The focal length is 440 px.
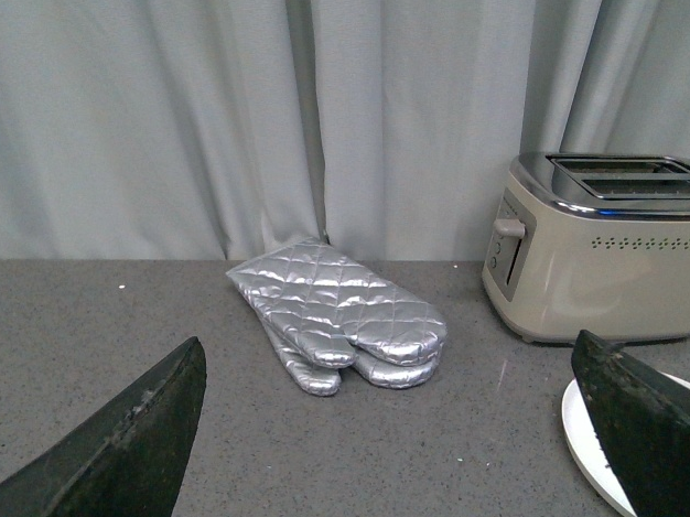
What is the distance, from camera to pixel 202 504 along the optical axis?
1.144 ft

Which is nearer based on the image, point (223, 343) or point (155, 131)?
point (223, 343)

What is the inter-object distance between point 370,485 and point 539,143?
0.475 metres

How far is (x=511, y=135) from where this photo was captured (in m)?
0.569

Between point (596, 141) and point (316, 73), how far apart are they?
15.28 inches

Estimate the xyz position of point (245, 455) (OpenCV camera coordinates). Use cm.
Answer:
(-8.9, 17.6, 38.7)

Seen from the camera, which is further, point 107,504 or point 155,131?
point 155,131

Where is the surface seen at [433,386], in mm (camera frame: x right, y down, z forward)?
(94, 135, 464)

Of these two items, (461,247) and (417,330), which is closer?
(417,330)

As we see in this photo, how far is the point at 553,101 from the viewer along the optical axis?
0.556 m

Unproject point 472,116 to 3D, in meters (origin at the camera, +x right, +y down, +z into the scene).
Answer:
(0.161, -0.180, 0.559)

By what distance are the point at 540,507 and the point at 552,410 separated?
111 millimetres

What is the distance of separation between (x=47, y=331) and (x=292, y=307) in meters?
0.295

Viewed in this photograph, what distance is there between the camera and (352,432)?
1.352ft

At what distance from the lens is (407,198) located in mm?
625

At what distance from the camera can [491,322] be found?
55.6cm

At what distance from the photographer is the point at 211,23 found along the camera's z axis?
0.506 metres

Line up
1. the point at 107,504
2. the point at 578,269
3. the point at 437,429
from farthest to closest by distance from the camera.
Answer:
the point at 578,269
the point at 437,429
the point at 107,504

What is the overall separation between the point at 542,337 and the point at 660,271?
137 mm

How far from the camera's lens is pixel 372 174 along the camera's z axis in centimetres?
58.8

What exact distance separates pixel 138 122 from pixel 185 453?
0.565 m

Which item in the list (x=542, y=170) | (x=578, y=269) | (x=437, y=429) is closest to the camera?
(x=437, y=429)

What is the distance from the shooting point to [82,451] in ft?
0.205
